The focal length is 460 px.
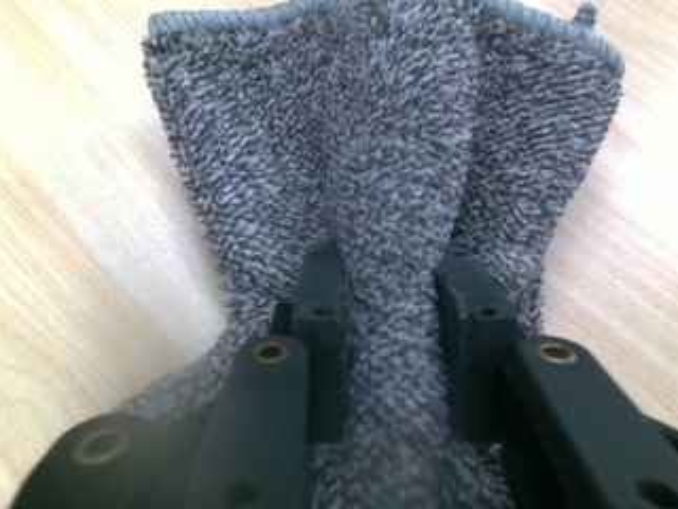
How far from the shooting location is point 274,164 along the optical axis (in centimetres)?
9.9

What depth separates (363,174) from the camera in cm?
9.0

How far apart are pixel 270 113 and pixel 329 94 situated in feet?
0.04

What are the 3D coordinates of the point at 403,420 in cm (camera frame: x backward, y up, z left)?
(-7.5, -2.7, -1.1)

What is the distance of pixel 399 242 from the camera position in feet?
0.28

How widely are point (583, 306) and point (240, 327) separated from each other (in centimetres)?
9.0

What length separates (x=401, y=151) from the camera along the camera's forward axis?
3.47 inches

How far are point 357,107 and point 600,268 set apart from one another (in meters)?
0.08

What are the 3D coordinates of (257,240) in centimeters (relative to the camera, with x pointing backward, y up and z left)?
(-9.6, 0.3, 1.7)

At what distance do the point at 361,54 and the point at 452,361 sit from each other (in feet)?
0.20

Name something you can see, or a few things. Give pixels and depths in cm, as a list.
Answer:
- cloth (384,149): 8.9 cm

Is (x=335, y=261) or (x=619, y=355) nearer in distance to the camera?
(x=335, y=261)

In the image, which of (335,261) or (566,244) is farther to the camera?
(566,244)

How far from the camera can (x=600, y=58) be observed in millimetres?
91

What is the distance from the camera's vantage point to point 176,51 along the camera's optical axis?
0.309 feet

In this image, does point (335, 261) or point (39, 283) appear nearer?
point (335, 261)

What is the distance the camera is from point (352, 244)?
3.53 inches

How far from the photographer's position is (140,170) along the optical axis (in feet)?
0.42
